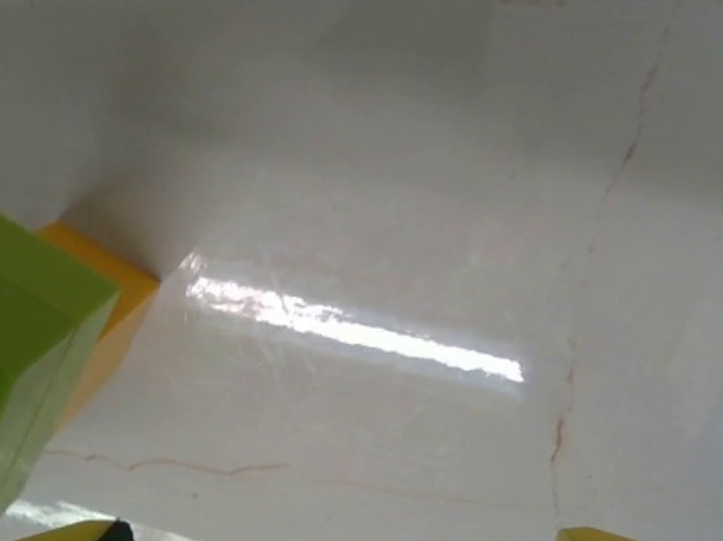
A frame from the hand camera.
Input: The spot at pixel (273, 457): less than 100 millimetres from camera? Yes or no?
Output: No.
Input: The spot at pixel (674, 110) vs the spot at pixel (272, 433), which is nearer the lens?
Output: The spot at pixel (674, 110) is closer to the camera.
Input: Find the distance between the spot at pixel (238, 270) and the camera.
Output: It's 170 millimetres away.
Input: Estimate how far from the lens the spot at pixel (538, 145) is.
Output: Maybe 154 millimetres.
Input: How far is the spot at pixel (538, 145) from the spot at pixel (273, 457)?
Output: Close to 111 millimetres.
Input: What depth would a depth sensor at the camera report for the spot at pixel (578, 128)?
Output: Roughly 152 millimetres from the viewpoint.
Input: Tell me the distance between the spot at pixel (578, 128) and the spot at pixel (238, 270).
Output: I get 88 millimetres.
